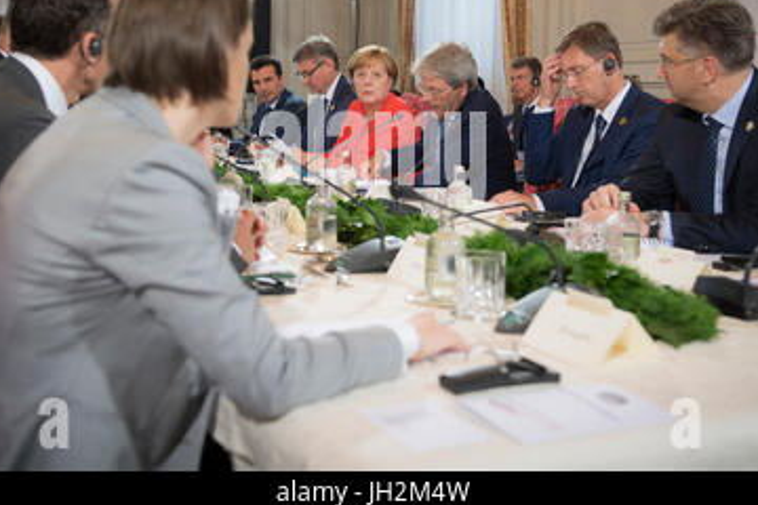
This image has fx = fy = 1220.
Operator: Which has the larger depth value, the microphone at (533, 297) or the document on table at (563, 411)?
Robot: the microphone
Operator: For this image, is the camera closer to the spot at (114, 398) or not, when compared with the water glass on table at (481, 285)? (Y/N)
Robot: Y
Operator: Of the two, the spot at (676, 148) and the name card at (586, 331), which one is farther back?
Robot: The spot at (676, 148).
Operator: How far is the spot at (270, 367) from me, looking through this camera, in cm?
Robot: Estimated at 155 cm.
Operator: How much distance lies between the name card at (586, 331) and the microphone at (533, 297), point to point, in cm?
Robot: Roughly 17 cm.
